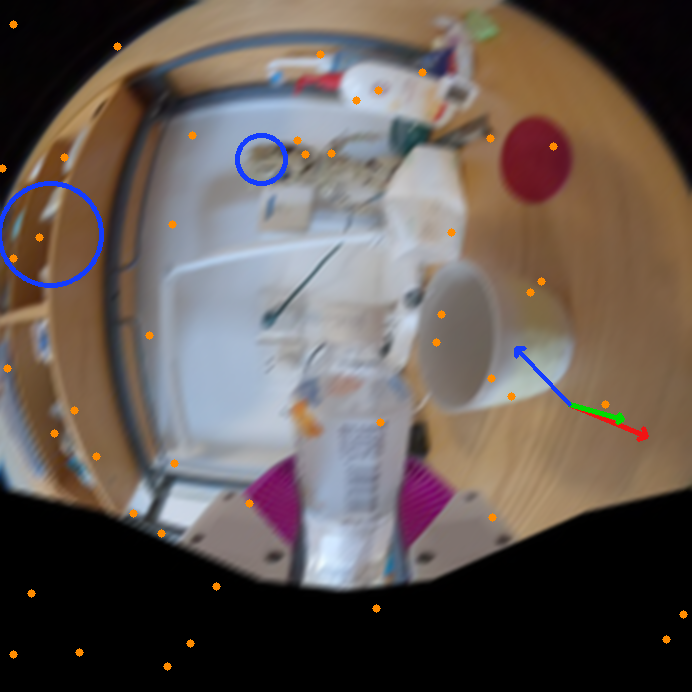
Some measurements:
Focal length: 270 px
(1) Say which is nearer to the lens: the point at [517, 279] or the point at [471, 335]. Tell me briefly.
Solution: The point at [517, 279], I think.
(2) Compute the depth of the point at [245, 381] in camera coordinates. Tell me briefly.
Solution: Depth: 48.5 cm.
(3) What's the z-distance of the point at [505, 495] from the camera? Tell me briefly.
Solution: Its depth is about 18.3 cm.
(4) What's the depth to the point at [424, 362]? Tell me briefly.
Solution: Roughly 17.9 cm.
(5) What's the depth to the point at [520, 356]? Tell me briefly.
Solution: It's 11.4 cm away.
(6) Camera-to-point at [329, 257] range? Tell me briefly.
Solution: Approximately 41.2 cm.
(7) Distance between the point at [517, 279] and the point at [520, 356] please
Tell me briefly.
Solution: ~4.8 cm
